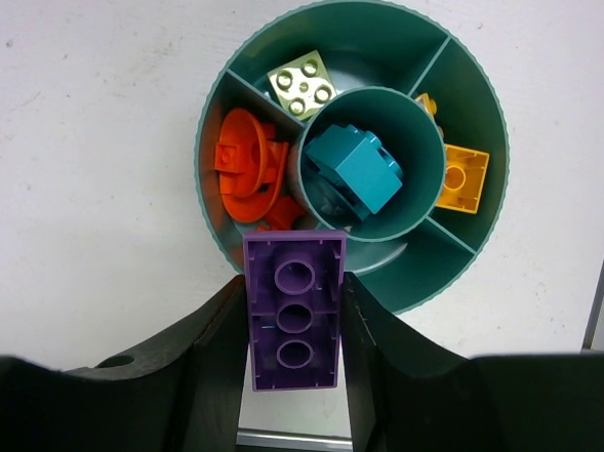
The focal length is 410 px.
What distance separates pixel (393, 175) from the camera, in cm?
approximately 17.7cm
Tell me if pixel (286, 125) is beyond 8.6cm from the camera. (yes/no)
yes
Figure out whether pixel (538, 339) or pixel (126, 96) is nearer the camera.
pixel (126, 96)
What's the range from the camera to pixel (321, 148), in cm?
approximately 18.4cm
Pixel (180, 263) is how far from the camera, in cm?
approximately 27.9cm
